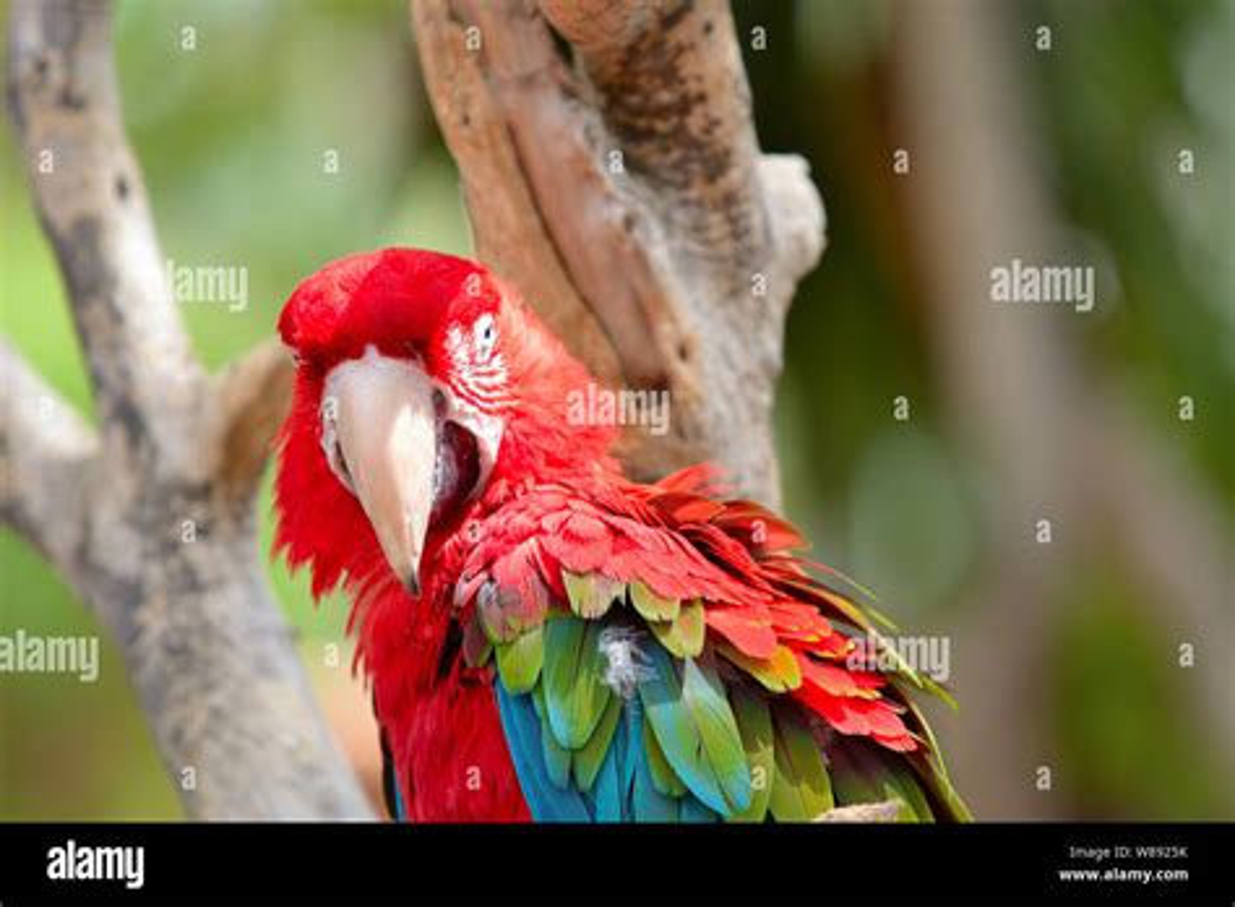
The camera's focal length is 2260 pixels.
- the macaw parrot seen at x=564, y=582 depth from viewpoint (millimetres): 777
